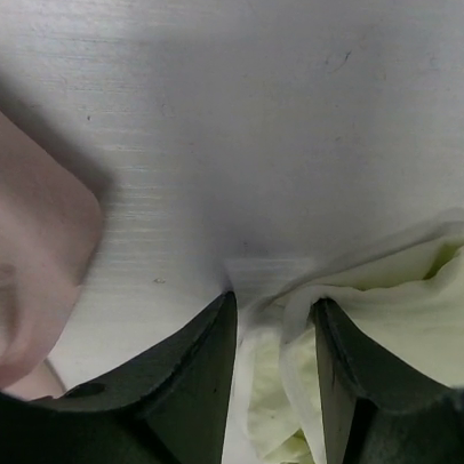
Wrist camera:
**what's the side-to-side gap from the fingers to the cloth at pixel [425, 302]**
Right: 1.9 in.

